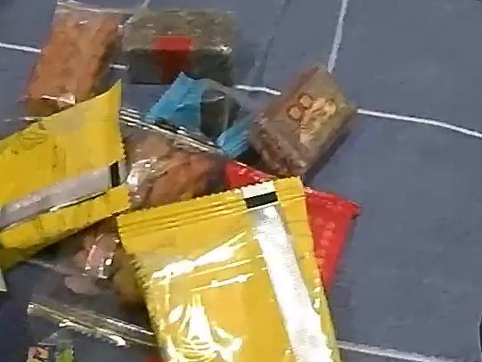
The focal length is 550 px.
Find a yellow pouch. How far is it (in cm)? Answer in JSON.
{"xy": [229, 278], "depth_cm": 19.2}
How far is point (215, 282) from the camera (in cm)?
19.1
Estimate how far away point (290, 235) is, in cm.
20.2
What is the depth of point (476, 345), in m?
0.207
